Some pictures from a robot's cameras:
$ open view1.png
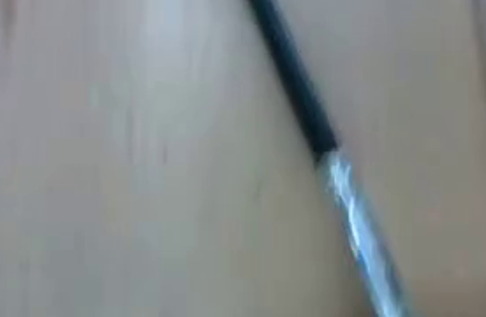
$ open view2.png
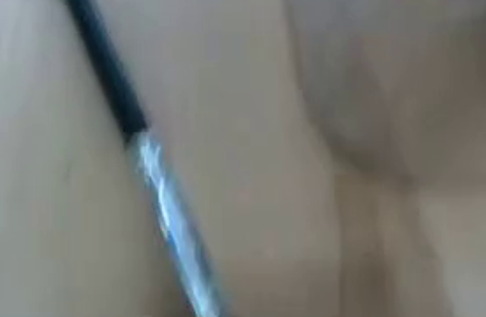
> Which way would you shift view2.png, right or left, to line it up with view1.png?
right
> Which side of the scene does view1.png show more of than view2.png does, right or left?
left
